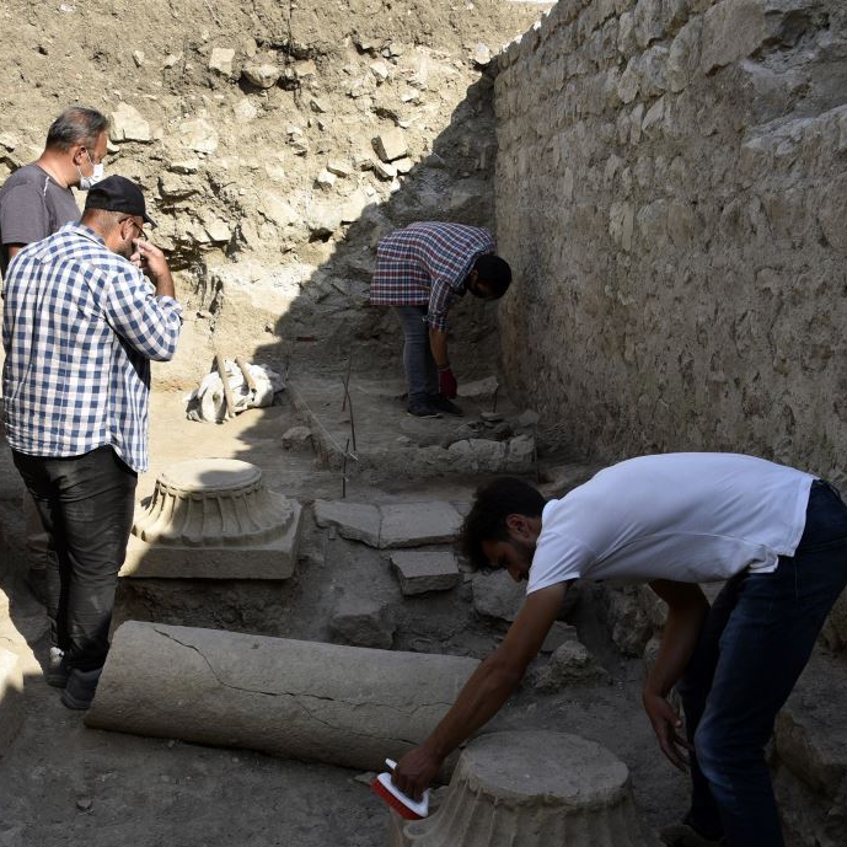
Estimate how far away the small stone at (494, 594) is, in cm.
518.4
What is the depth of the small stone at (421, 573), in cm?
521.5
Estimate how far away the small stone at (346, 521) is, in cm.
579.3
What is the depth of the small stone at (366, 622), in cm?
508.2
